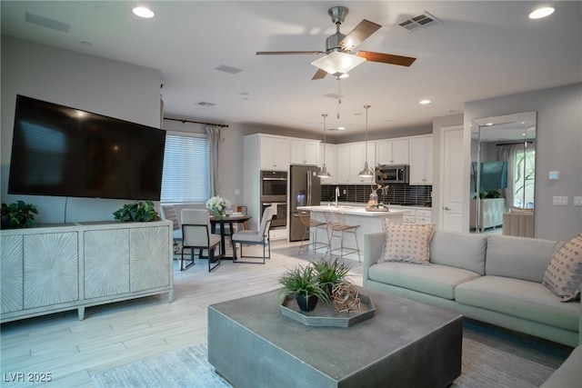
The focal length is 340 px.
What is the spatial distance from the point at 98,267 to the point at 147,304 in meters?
0.72

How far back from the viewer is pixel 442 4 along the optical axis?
2.61m

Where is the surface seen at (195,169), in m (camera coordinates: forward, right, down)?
(7.20, -2.03, -0.52)

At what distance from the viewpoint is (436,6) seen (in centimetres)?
265

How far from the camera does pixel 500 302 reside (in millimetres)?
2709

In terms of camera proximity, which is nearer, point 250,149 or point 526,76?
point 526,76

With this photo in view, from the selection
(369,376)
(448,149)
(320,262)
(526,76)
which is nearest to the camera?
(369,376)

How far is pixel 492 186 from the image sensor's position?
5398 millimetres

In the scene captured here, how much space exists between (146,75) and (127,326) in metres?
2.86

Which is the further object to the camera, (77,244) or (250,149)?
(250,149)

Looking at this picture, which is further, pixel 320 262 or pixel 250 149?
pixel 250 149

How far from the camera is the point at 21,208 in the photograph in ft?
10.2

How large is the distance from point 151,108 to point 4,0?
171 cm

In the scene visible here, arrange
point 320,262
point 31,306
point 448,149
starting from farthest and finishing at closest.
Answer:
point 448,149 → point 31,306 → point 320,262

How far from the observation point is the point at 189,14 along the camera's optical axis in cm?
279

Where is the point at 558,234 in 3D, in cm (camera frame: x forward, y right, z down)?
(473, 373, 57)

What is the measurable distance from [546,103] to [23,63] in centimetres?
648

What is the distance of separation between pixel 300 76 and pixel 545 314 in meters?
3.50

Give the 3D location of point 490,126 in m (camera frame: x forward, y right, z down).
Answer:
(5.38, 3.17, -1.07)

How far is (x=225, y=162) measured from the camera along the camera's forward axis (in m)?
7.62

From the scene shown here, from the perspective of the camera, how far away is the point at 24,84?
3383mm

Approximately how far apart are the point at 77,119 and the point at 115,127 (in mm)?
383

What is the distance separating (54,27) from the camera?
308 centimetres
